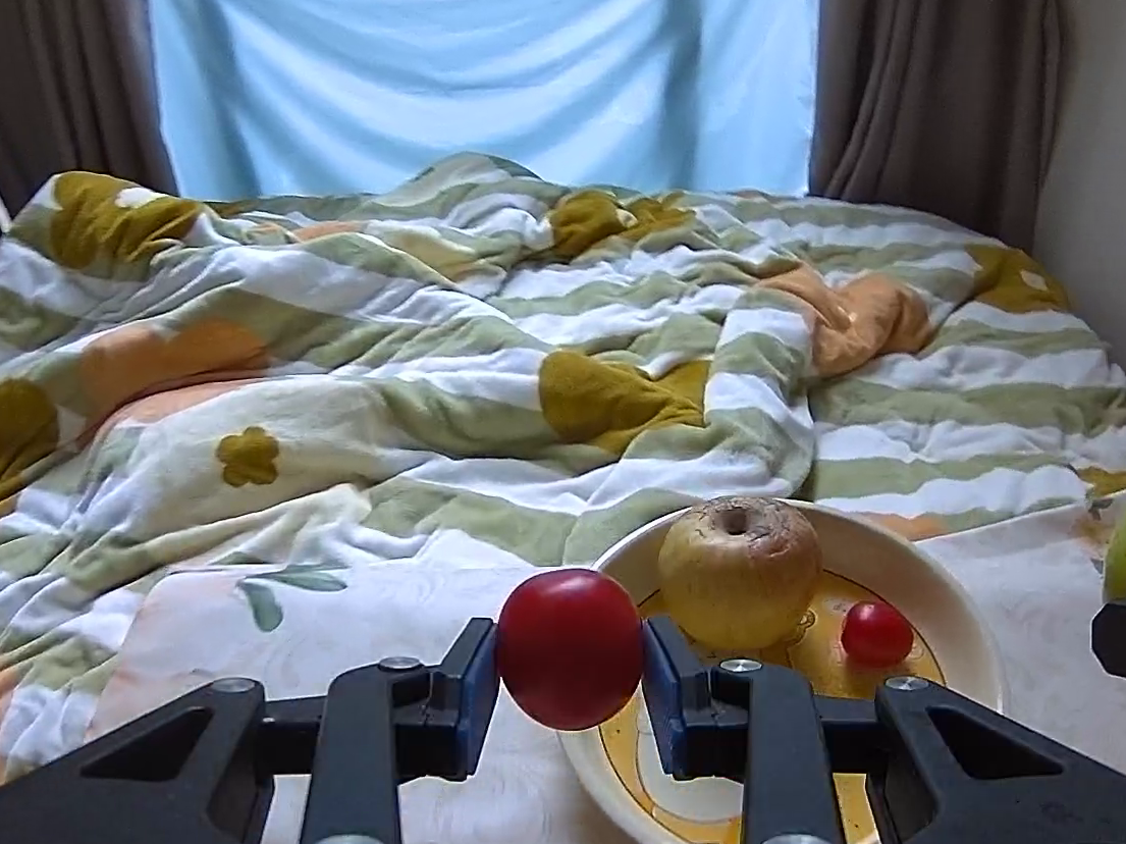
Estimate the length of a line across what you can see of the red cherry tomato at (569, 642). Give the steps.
True size ≈ 3.0 cm
Edges: (569, 569), (569, 730)
Size in the image = 730 − 569 = 161 px
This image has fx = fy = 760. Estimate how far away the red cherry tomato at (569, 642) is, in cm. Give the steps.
Distance from the camera = focal length × true size / size in the image = 760 × 3.0 / 161 = 14.2 cm
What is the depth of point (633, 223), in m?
1.11
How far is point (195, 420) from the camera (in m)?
0.71
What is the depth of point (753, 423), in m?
0.66
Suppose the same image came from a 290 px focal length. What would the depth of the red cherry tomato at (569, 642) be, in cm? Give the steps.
Distance from the camera = focal length × true size / size in the image = 290 × 3.0 / 161 = 5.4 cm
